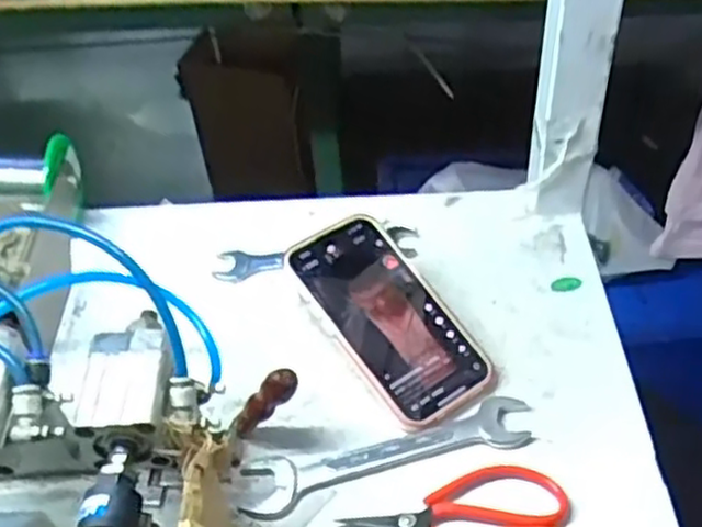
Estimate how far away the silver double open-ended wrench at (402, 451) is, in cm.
48.7
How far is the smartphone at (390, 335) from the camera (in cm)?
52.1
